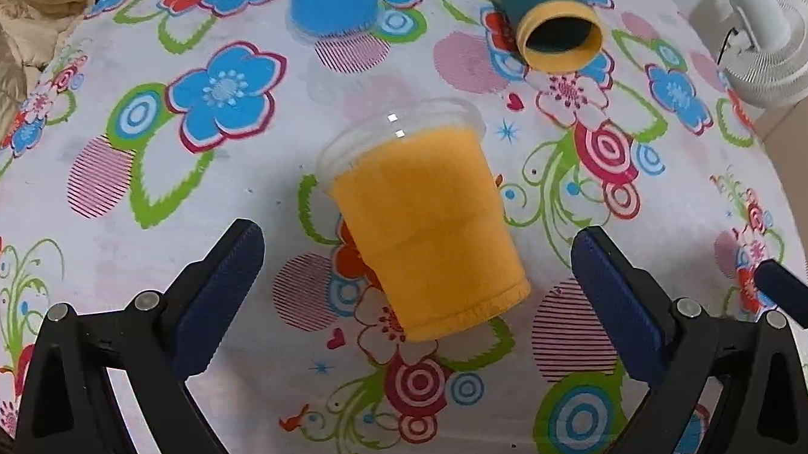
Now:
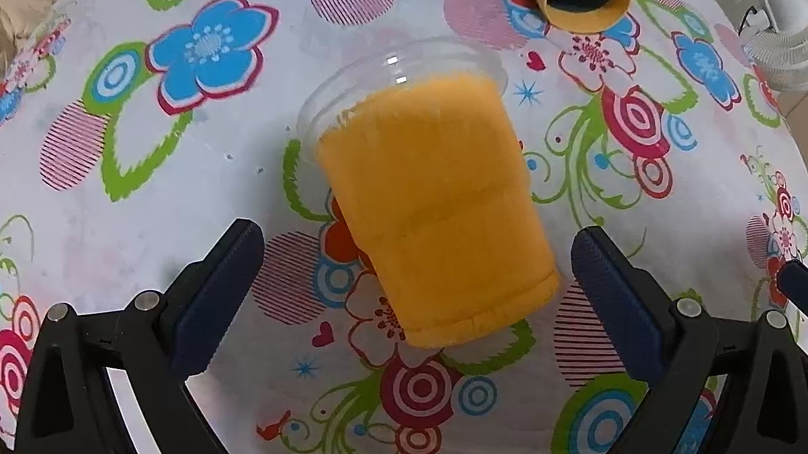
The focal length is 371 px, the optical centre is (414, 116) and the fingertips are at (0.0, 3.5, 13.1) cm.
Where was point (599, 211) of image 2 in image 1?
[570, 232]
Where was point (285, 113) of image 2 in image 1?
[298, 153]
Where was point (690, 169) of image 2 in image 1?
[658, 192]
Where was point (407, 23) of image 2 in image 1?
[401, 70]
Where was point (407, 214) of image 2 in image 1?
[405, 238]
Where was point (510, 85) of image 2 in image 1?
[489, 131]
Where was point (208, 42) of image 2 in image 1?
[224, 86]
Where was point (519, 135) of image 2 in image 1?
[498, 171]
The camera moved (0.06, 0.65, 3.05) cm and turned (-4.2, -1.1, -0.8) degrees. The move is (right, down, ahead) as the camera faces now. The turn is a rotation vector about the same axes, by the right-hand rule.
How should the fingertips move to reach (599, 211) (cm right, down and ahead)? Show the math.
In image 1: (570, 232)
Lens distortion: too large to triangulate
Depth by eye ≈ 16.0 cm
Right of the camera ≈ 9.0 cm
Down from the camera ≈ 4.6 cm
From the fingertips = (right, down, depth) − fingertips = (9.0, 4.6, 16.0) − (0.0, 3.5, 13.1) = (9.0, 1.1, 2.9) cm
Would closing now pinch that exact spot? no
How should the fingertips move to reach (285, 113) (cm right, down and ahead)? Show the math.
In image 1: (298, 153)
Lens distortion: small
Without the rotation = (298, 153) rotated by (4.2, 1.1, 0.8) degrees = (306, 124)
Shift in x = 306 − 285 = 21 px
Pixels from centre = 306 − 414 = -108 px
Depth = (focal length × move right − pixels from centre × move ahead) ÷ shift = (371 × 0.06 − (-108) × 3.05) ÷ 21 = (22.26 − (-329.4)) ÷ 21 = 351.66 ÷ 21 = 16.7 cm
Right of the camera ≈ -6.0 cm
Down from the camera ≈ -0.1 cm
From the fingertips = (right, down, depth) − fingertips = (-6.0, -0.1, 16.7) − (0.0, 3.5, 13.1) = (-6.0, -3.6, 3.6) cm
Would closing now pinch that exact spot? no
